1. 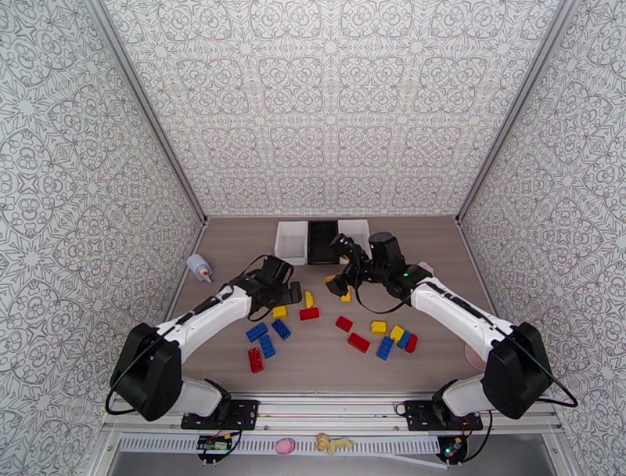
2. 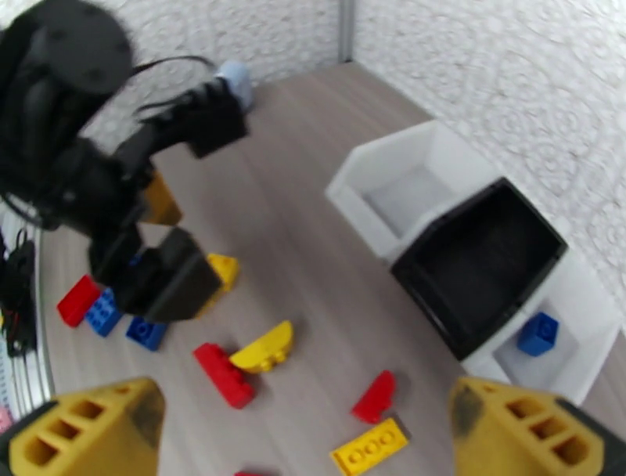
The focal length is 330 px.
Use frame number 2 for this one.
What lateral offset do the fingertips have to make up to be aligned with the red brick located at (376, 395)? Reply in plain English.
The left/right displacement of the red brick located at (376, 395) relative to the tool tip is 54 millimetres right.
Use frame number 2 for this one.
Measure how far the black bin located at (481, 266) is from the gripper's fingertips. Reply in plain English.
The distance separating the black bin located at (481, 266) from the fingertips is 333 millimetres.
